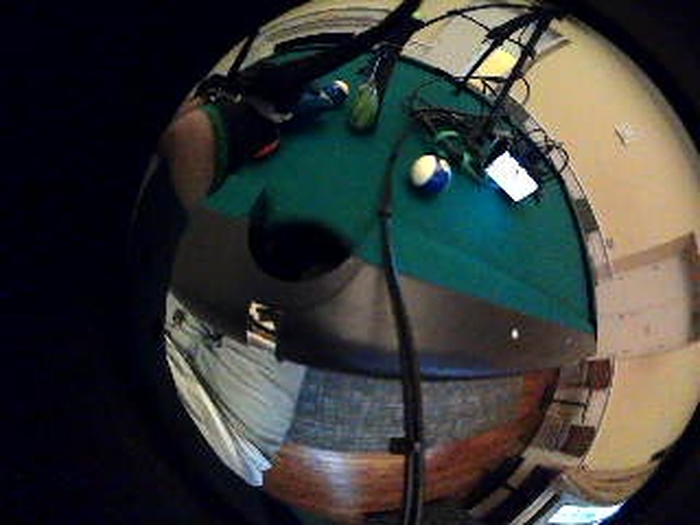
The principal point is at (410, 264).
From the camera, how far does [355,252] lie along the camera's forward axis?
160mm

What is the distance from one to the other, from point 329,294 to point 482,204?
312mm

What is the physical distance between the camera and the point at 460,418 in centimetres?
96.6

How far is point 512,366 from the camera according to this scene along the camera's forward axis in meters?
0.193

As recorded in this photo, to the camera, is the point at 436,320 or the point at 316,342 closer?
the point at 316,342

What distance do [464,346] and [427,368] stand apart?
4.9 cm

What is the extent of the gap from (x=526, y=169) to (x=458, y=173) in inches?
6.04

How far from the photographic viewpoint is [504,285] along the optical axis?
0.232 meters

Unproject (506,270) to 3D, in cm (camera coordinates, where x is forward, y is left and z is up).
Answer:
(28.9, -17.0, -1.0)

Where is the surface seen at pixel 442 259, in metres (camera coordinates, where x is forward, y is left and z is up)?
(0.202, -0.037, 0.006)

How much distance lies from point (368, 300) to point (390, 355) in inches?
2.02

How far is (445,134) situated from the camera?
10.38 inches

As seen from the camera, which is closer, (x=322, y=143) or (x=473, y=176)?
(x=322, y=143)

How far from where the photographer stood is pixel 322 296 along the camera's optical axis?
0.437ft

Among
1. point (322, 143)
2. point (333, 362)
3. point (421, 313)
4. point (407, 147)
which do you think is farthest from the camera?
point (407, 147)

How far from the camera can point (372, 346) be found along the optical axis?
0.138 m

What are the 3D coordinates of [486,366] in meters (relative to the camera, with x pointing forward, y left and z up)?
(0.178, -0.090, -0.121)

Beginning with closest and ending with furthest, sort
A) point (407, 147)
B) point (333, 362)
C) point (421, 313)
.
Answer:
point (333, 362) → point (421, 313) → point (407, 147)

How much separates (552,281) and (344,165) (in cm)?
51.0

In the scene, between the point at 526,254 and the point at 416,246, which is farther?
the point at 526,254

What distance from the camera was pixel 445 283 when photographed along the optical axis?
0.631 feet

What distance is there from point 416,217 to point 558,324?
14.13 inches

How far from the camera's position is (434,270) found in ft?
0.630
